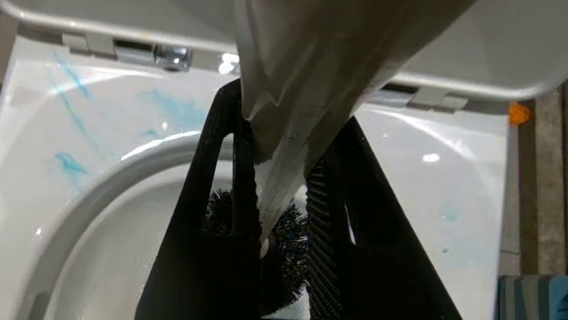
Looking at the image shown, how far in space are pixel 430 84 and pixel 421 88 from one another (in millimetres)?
11

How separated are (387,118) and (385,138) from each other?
17mm

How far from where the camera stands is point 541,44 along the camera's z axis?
12.05 inches

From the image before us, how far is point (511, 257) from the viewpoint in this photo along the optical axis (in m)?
0.80

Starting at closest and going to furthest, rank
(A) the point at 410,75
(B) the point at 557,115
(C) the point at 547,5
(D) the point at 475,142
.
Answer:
(C) the point at 547,5
(A) the point at 410,75
(D) the point at 475,142
(B) the point at 557,115

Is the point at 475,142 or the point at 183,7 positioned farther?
the point at 475,142

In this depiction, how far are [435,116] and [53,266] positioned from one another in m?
0.32

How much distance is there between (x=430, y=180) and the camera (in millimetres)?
381

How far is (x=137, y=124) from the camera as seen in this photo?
35.5 centimetres

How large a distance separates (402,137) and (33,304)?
30.7 centimetres

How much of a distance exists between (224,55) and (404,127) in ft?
0.50

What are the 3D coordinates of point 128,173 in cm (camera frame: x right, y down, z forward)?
(-12.4, 1.1, 37.0)

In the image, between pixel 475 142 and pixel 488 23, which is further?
pixel 475 142

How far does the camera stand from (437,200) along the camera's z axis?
37.9 cm

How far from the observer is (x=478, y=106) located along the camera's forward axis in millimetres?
390

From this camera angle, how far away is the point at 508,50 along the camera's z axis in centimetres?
31.3

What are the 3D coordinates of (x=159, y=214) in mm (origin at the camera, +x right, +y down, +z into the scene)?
(-116, 50, 437)

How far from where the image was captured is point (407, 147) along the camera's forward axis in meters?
0.38

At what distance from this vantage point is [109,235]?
0.41 metres

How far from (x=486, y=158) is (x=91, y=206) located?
1.030ft

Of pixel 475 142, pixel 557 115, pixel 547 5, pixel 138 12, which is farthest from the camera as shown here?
pixel 557 115

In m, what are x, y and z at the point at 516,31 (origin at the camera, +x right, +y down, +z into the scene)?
(0.138, -0.077, 0.295)

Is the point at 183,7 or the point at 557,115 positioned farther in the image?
the point at 557,115
